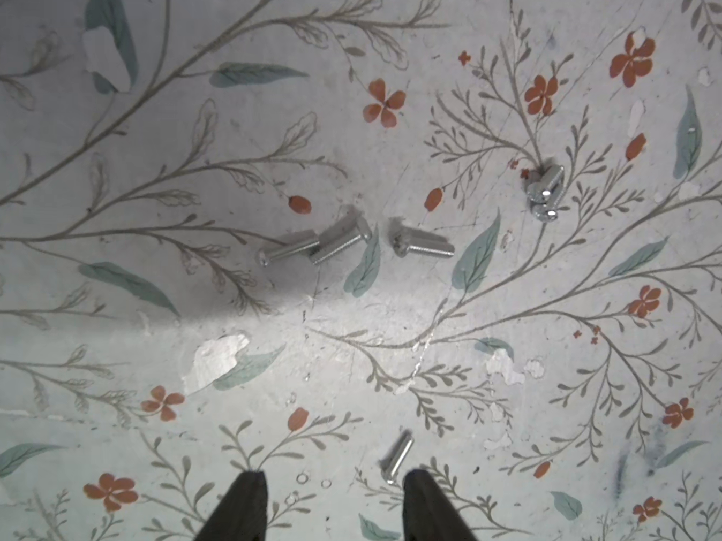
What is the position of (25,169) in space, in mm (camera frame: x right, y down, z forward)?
(-103, -29, 106)

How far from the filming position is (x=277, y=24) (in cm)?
11.2

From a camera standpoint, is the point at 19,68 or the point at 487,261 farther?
the point at 487,261

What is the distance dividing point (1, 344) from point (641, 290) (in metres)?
0.254

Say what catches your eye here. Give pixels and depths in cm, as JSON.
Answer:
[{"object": "lone screw", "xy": [396, 459], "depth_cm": 16.2}, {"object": "desktop", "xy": [464, 322], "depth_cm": 15.3}]

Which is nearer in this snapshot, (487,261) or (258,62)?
(258,62)

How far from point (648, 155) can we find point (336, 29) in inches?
5.12

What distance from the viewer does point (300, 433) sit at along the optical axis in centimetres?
15.1

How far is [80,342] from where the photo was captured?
12.3 centimetres

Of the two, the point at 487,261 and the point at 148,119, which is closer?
the point at 148,119

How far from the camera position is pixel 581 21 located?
133 millimetres

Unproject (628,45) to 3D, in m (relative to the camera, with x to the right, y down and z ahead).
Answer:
(0.095, -0.075, 0.138)

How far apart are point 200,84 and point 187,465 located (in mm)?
136

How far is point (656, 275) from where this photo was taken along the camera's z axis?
0.546 feet

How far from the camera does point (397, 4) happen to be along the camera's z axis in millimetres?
119

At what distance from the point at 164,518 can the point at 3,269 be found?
0.113m

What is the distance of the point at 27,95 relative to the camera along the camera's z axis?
0.102m

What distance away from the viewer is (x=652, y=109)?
5.79 inches
